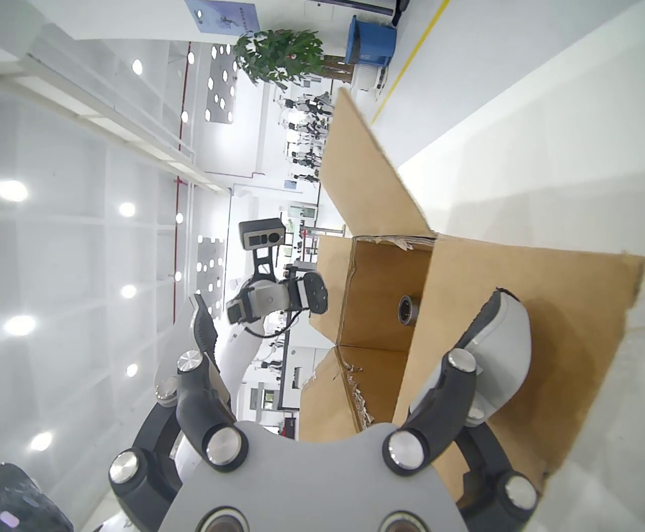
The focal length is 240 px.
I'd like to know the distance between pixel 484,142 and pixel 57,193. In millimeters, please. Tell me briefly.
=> Straight-line distance, pixel 484,142 to pixel 57,193: 4562 millimeters.
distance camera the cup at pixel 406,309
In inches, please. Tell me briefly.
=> In camera coordinates, the cup at pixel 406,309 has a depth of 16.1 inches.
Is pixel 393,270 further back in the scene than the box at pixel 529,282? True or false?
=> True.
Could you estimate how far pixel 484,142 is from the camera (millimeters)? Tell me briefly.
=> Looking through the camera, pixel 484,142 is about 356 millimeters away.
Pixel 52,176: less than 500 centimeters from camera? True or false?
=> True.
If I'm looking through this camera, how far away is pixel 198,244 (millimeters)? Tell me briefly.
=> The z-distance from the camera to pixel 198,244 is 5738 millimeters.
